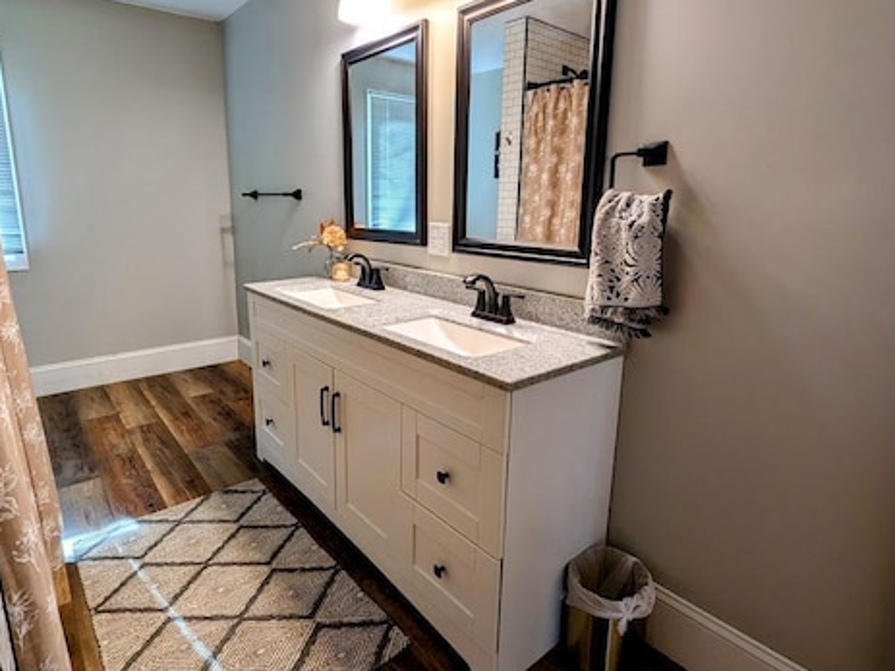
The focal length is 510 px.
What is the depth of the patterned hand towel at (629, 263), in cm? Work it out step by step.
Opposite edges: (631, 191), (624, 335)
True span ≈ 36.5 cm
Span in pixels = √((631 − 624)² + (335 − 191)²) = 144 px
Depth = focal length × true span / span in pixels = 510 × 36.5 / 144 = 129.3 cm
